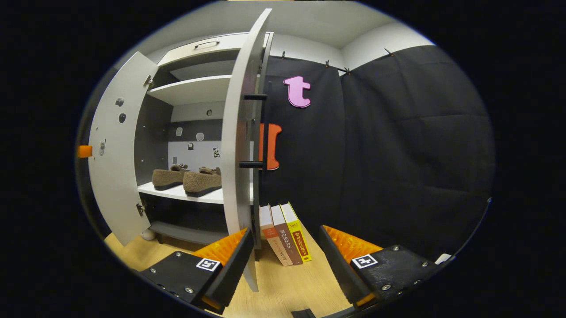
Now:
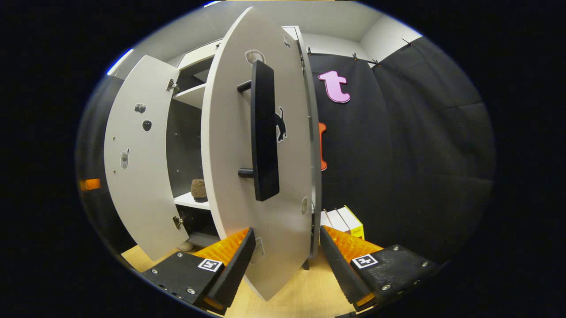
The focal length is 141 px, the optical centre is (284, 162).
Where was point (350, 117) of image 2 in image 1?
[307, 121]
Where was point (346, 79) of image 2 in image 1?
[311, 85]
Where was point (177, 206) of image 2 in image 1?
[140, 194]
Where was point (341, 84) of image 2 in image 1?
[304, 89]
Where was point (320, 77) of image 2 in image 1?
[285, 81]
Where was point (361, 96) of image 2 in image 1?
[321, 102]
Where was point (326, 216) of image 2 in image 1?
[270, 211]
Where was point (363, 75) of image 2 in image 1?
[329, 82]
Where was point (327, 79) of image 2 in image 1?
[291, 84]
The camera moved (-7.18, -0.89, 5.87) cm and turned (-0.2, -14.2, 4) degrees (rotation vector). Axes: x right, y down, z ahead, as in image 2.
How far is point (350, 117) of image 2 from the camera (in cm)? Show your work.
In image 1: (307, 121)
Lens distortion: too large to triangulate
Depth ≈ 74.2 cm
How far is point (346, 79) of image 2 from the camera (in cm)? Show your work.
In image 1: (311, 85)
Lens distortion: too large to triangulate
Depth ≈ 72.7 cm
